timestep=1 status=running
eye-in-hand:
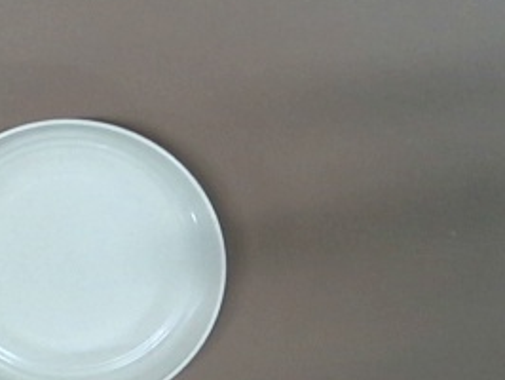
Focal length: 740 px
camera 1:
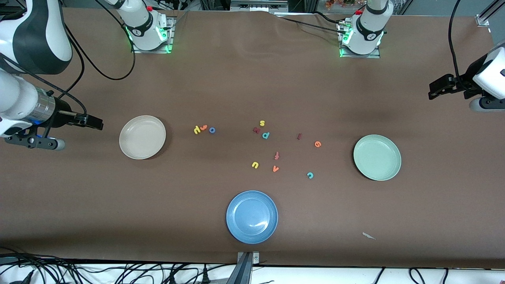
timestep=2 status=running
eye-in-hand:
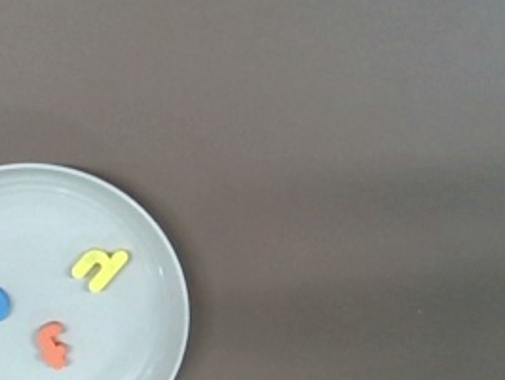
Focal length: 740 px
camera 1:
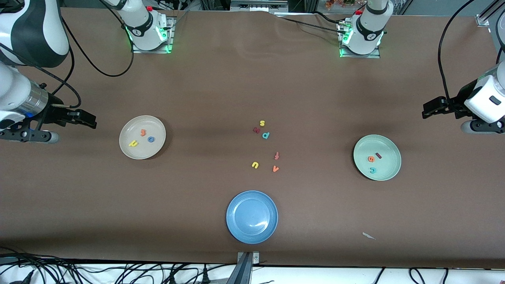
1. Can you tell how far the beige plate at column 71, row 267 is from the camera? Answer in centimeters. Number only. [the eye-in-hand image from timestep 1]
47.0
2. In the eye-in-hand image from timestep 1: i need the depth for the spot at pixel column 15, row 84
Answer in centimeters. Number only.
43.7
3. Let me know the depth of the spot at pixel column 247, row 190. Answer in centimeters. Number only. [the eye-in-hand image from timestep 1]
48.3
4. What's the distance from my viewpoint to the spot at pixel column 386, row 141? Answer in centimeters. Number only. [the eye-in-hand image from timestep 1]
49.3
